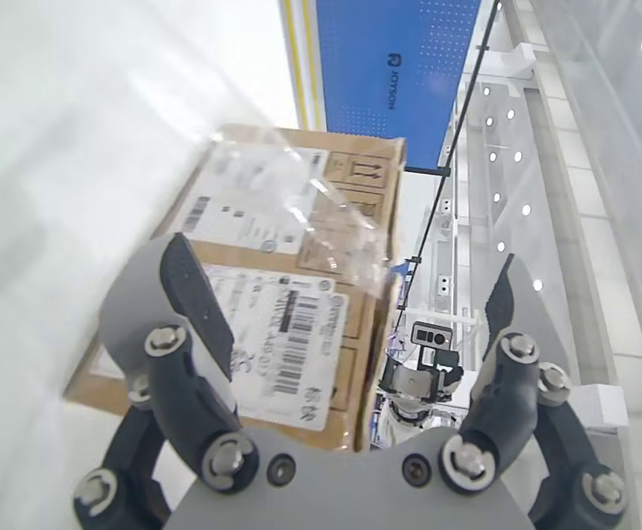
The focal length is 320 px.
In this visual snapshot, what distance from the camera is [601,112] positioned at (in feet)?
23.892

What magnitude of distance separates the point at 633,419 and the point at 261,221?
337.97 inches

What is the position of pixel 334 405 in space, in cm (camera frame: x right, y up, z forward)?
(0.7, -7.3, 17.1)

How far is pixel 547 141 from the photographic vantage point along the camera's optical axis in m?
8.385

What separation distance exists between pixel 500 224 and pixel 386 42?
29.219 ft

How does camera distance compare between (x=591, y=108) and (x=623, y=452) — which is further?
(x=591, y=108)

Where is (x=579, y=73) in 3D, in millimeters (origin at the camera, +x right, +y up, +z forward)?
(7249, 5399, 7800)

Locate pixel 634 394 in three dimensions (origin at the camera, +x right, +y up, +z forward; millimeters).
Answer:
(6194, -2628, 5696)

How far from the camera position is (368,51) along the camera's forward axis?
6.238 ft

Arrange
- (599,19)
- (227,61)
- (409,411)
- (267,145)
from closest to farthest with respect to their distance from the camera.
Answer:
(267,145)
(409,411)
(227,61)
(599,19)

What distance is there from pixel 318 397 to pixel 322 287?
62 mm

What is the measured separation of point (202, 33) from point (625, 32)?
10692 mm

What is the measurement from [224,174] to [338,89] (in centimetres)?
224.5

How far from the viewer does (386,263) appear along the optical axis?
0.212 metres

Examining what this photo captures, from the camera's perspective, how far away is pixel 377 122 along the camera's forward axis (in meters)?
2.311

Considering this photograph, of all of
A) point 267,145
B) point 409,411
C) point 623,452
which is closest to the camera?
point 267,145

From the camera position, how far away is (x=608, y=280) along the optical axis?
6550 millimetres

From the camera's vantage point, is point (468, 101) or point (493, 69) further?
point (493, 69)

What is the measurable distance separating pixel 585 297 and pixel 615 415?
2739mm

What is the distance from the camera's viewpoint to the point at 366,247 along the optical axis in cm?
21.3

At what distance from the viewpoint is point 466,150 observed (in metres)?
9.834

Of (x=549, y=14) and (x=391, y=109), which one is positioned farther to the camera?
(x=549, y=14)

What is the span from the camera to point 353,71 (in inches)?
80.11
